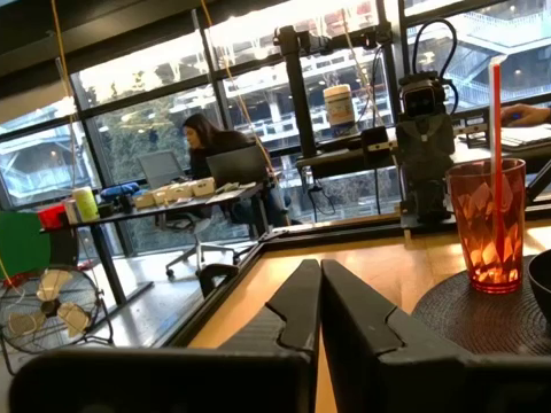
Q1. The point at (x=303, y=240) and the point at (x=249, y=34): which of them is farther from the lens?
[A] the point at (x=303, y=240)
[B] the point at (x=249, y=34)
A1. B

Q2. Estimate how far the point at (x=274, y=71) lies from the point at (x=467, y=281) in the physical scene.
[A] 1.02 m
[B] 2.19 m
[C] 1.49 m
[D] 3.22 m
A2. D

Q3. How much is the distance from the point at (x=129, y=239) to the point at (x=249, y=34)?
[A] 2.37 m
[B] 3.43 m
A3. A

Q4. Camera-wise, the point at (x=463, y=148) or the point at (x=206, y=80), which is closer?
[A] the point at (x=206, y=80)
[B] the point at (x=463, y=148)
A4. B

Q5. i need the depth for the point at (x=274, y=71)
[A] 3.43 m
[B] 5.88 m
A5. A

Q6. How far away from the viewer does the point at (x=467, y=281) sit?
[A] 0.51 m
[B] 0.27 m
A6. A

Q7. How far from the camera would you say the point at (x=129, y=239) is?
[A] 7.29 m
[B] 3.91 m
A7. B

